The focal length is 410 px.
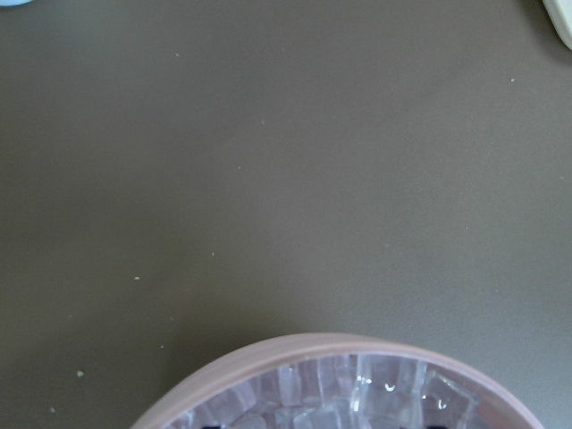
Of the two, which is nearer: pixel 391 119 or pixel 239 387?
pixel 239 387

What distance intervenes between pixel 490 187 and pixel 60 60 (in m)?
0.25

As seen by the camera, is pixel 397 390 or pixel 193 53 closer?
pixel 397 390

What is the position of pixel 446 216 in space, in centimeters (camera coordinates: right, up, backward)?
(9.6, -0.2, -24.9)

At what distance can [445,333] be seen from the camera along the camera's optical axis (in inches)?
9.84

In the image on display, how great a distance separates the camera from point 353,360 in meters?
0.18

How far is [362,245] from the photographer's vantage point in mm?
237

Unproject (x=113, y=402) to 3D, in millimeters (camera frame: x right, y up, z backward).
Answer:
(-88, -96, -209)

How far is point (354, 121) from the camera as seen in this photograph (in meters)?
0.23

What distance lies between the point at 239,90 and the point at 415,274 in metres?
0.15

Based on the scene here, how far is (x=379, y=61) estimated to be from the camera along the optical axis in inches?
9.36

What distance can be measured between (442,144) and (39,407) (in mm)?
258

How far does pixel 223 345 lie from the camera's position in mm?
221

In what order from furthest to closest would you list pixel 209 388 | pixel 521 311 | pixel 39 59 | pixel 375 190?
1. pixel 521 311
2. pixel 375 190
3. pixel 39 59
4. pixel 209 388

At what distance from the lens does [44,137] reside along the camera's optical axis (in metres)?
0.20

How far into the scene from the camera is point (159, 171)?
8.37 inches

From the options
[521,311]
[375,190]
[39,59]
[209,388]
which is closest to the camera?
[209,388]

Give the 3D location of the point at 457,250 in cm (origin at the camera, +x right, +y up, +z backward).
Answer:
(10.3, -2.3, -25.1)

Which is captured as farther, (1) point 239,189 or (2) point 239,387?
(1) point 239,189

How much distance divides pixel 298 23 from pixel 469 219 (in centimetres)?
15.3

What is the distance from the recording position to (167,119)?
0.21m

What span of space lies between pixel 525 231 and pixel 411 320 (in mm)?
94

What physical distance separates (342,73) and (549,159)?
5.77 inches
